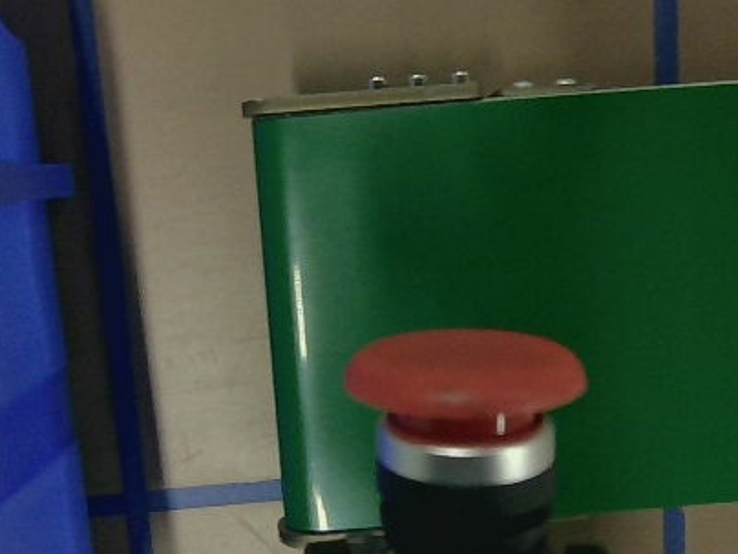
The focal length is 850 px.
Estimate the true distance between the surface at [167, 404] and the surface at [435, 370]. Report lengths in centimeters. About 24.7 cm apart.
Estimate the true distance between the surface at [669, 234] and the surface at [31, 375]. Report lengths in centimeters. About 24.5 cm apart.
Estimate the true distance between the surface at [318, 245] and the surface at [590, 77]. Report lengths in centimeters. About 14.4 cm apart.
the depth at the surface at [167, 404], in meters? 0.376 m from the camera.
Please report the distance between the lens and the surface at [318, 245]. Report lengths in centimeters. It's roughly 29.5 cm from the lens.
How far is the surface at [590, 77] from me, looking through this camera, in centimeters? Somewhere near 35.3 cm.
